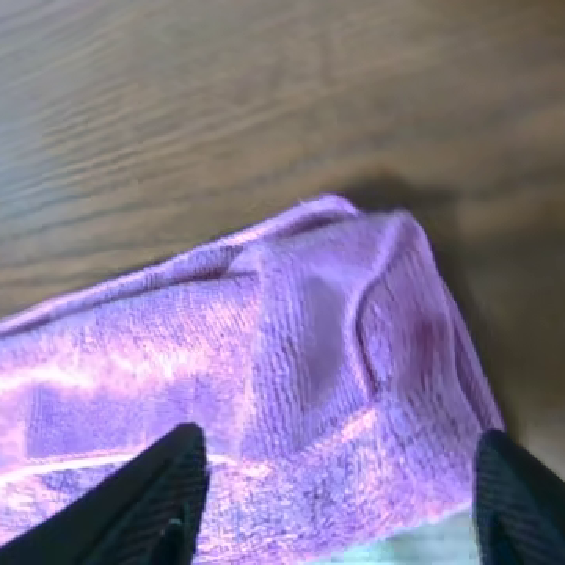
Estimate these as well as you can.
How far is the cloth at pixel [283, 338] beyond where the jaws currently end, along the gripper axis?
6 cm in the pointing direction.

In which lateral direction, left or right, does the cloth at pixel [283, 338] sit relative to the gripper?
The cloth at pixel [283, 338]? left.

